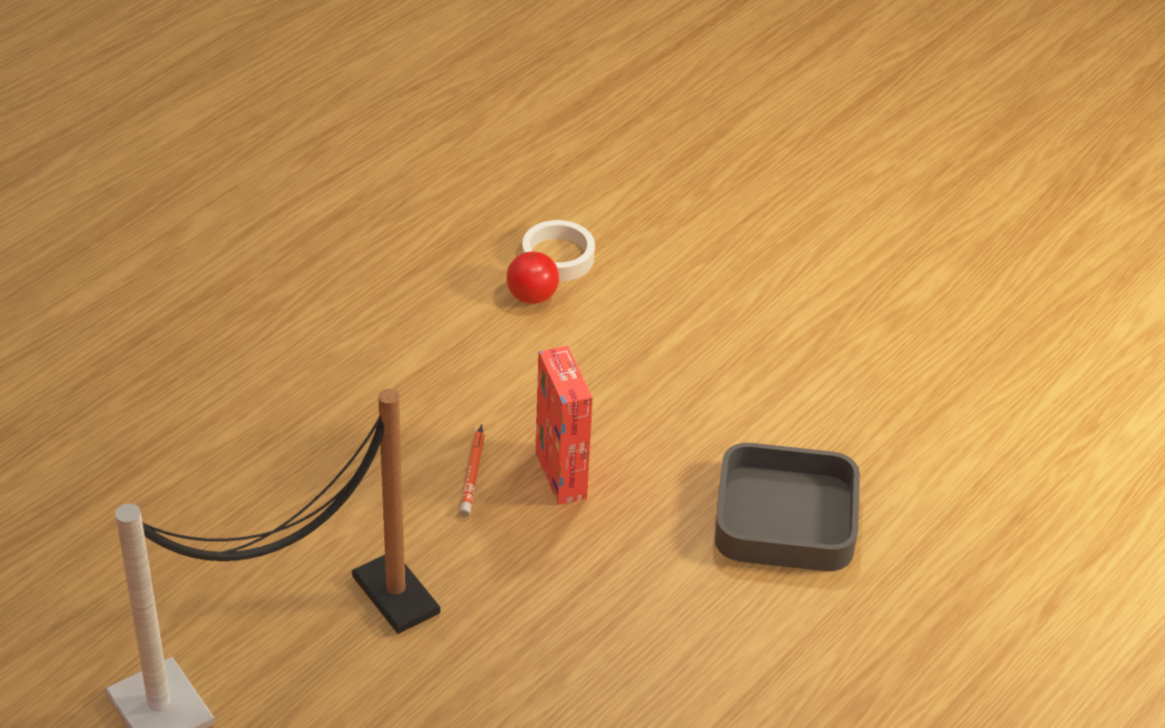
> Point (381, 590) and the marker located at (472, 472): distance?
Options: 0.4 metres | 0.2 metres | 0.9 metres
0.2 metres
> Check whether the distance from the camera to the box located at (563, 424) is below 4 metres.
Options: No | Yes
Yes
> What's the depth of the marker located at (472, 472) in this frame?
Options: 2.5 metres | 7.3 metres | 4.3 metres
2.5 metres
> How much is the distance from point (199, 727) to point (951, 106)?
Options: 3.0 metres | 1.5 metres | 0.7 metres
1.5 metres
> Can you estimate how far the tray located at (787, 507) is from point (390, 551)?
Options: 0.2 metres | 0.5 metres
0.5 metres
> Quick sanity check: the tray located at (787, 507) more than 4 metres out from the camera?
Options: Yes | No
No
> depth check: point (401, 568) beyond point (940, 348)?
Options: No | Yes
No
